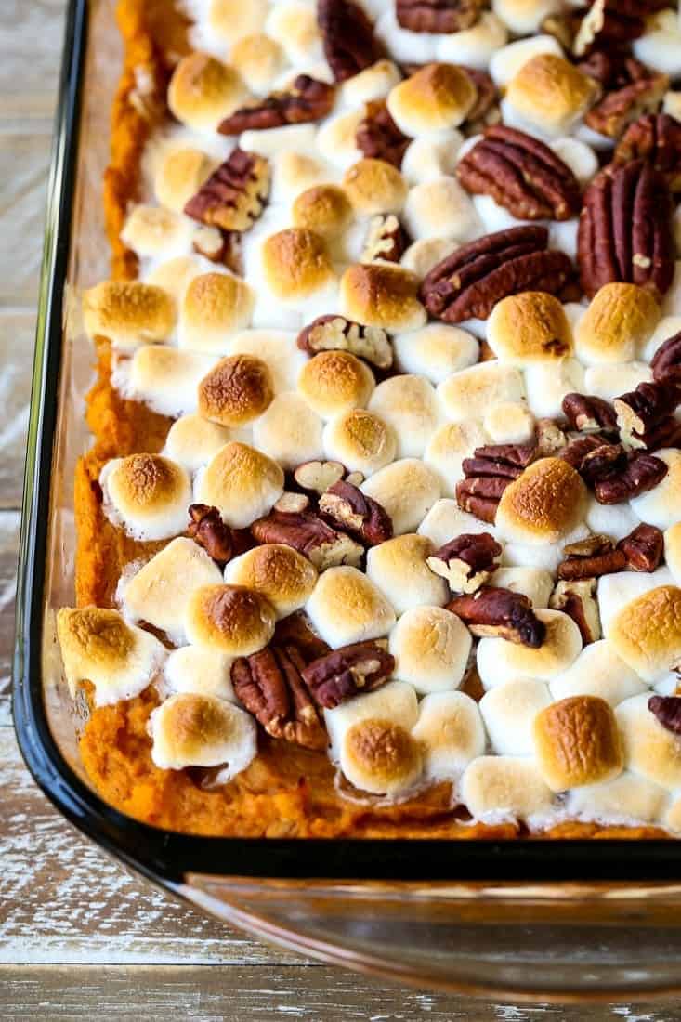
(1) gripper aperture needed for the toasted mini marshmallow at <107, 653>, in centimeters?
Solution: roughly 1.7 cm
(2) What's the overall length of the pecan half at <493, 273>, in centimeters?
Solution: I'd guess 3.1 cm.
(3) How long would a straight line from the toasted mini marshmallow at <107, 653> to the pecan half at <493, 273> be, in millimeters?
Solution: Approximately 112 mm.
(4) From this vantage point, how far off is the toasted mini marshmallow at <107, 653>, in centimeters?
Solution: Maybe 37.7 cm.
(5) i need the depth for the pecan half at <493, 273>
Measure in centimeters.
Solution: Looks like 41.1 cm.
